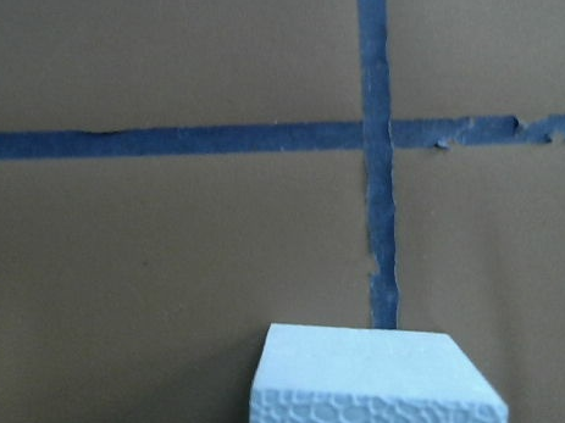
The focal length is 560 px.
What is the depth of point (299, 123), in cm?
19.7
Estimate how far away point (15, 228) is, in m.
0.198
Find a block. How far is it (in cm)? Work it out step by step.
Pixel: (330, 385)
Opposite edges: (253, 385), (489, 385)
Span in the image = 489 − 253 = 236 px
Real span ≈ 6.0 cm
Depth = focal length × real span / span in the image = 560 × 6.0 / 236 = 14.2 cm
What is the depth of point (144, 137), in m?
0.198
